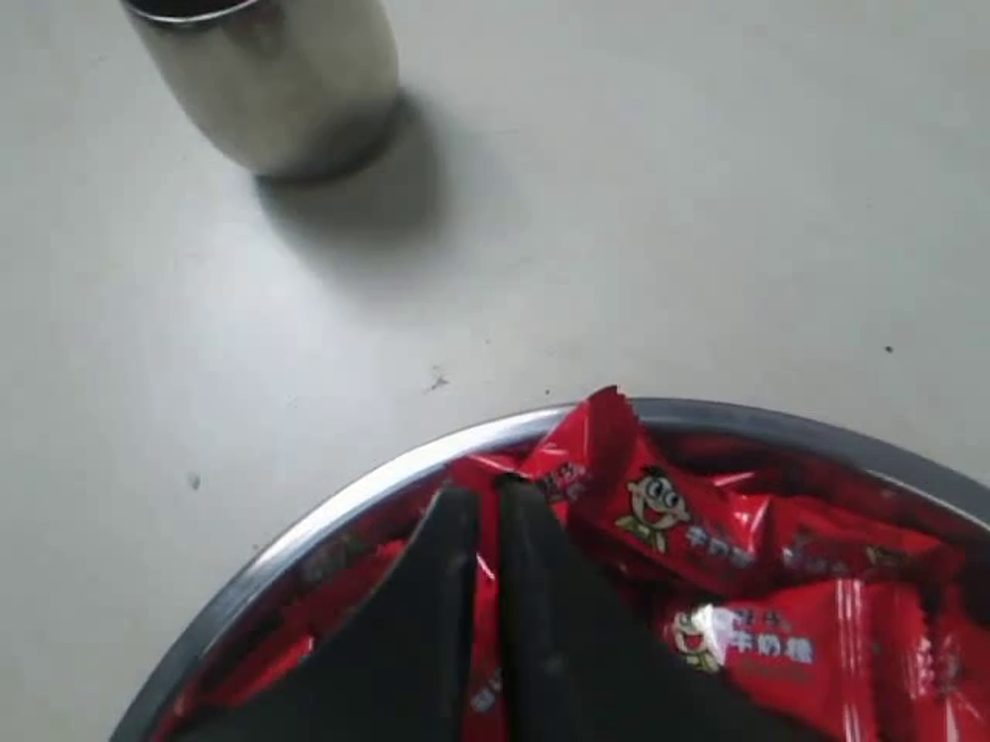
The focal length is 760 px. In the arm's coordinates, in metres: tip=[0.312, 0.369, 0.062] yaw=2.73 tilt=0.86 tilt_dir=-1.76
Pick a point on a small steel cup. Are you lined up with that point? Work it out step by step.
Small steel cup: at (286, 84)
Going straight down, the gripper lands at: (560, 610)
Offset right in the image: about -0.072 m
Offset up in the image: about 0.144 m
Image right, in the arm's axes = (cos(yaw), sin(yaw)) = (cos(2.73), sin(2.73)) = (-0.916, 0.400)
Image up, in the arm's axes = (-sin(yaw), cos(yaw)) = (-0.400, -0.916)
Move = offset right * image right + offset up * image up = -0.072 * (-0.916, 0.400) + 0.144 * (-0.400, -0.916) = (0.008, -0.161) m
Target = tip + move = (0.312, 0.369) + (0.008, -0.161) = (0.320, 0.208) m
Distance to move = sqrt(0.008^2 + (-0.161)^2) = 0.161 m
Lined up (within 0.02 m)? 0.161 >= 0.02, so no
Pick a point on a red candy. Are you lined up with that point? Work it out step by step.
Red candy: at (792, 648)
Going straight down, the gripper lands at: (560, 610)
Offset right in the image: about 0.047 m
Offset up in the image: about -0.012 m
Image right, in the arm's axes = (cos(yaw), sin(yaw)) = (cos(2.73), sin(2.73)) = (-0.916, 0.400)
Image up, in the arm's axes = (-sin(yaw), cos(yaw)) = (-0.400, -0.916)
Move = offset right * image right + offset up * image up = 0.047 * (-0.916, 0.400) + (-0.012) * (-0.400, -0.916) = (-0.038, 0.030) m
Target = tip + move = (0.312, 0.369) + (-0.038, 0.030) = (0.274, 0.399) m
Distance to move = sqrt((-0.038)^2 + 0.030^2) = 0.048 m
Lined up (within 0.02 m)? 0.048 >= 0.02, so no
